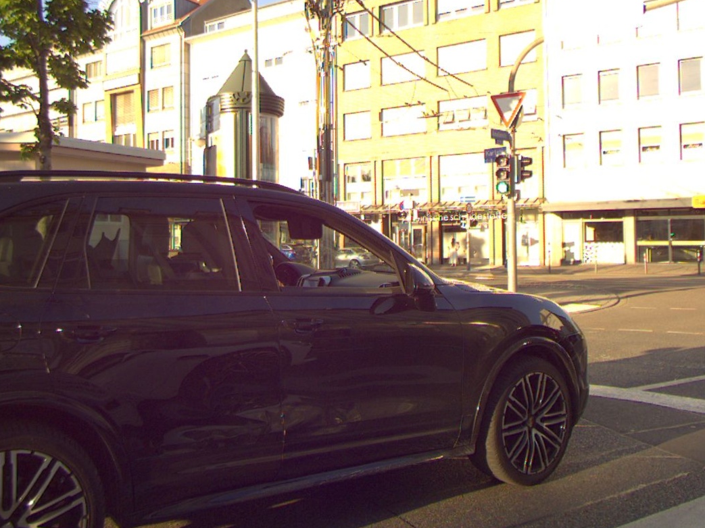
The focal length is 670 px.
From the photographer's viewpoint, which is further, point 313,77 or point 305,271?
point 313,77

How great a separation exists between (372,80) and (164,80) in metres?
18.1

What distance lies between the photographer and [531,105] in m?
37.1

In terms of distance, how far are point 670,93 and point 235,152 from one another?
27477mm

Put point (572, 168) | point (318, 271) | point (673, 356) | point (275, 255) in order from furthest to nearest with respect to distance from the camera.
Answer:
point (572, 168) > point (673, 356) > point (275, 255) > point (318, 271)

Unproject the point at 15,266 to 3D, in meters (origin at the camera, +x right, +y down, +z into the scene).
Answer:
(-1.29, 0.01, 2.45)

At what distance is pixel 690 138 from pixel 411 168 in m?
14.7

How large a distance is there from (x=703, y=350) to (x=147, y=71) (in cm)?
4959

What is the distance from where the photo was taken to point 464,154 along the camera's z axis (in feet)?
129

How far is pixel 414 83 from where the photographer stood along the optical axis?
40.3m

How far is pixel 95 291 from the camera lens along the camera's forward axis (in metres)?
2.69

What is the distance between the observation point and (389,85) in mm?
41142

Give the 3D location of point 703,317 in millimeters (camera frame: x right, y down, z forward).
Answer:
(5836, 837, 11832)

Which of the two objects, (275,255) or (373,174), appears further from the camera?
(373,174)

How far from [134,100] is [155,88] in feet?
7.30

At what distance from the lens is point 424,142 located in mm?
40190

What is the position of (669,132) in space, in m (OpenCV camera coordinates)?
(15.42, -6.29, 33.82)

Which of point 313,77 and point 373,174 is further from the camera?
point 373,174

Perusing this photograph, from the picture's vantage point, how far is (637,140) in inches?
1366

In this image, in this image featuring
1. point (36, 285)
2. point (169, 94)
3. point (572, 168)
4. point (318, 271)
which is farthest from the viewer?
point (169, 94)

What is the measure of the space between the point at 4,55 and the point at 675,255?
32.9 metres

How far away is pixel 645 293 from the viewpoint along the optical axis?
16.6 m

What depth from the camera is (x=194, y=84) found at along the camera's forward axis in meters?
49.3
